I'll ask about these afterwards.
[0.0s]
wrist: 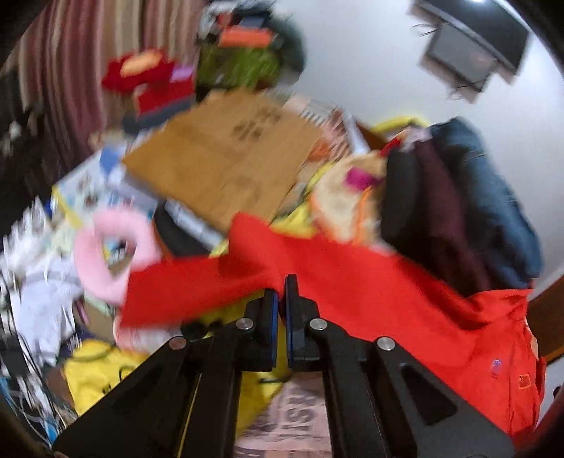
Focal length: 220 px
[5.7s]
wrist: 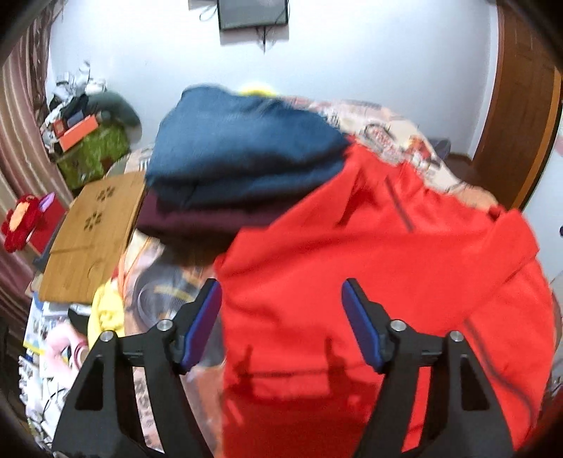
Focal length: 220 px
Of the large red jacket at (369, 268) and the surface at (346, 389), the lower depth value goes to the surface at (346, 389).
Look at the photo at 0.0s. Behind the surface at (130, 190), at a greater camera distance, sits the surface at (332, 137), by 40cm.
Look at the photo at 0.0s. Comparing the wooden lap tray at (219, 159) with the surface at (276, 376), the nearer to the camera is the surface at (276, 376).
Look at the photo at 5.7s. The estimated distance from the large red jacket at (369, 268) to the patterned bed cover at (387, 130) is 56cm.
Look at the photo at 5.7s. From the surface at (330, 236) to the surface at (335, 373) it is 15cm.
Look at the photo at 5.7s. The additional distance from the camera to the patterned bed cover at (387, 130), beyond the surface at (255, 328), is 38cm.
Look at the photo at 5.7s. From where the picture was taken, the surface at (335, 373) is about 16cm away.
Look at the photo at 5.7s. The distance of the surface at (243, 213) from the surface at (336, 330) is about 16cm.
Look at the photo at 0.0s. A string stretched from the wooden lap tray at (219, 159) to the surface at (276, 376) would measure 39cm.
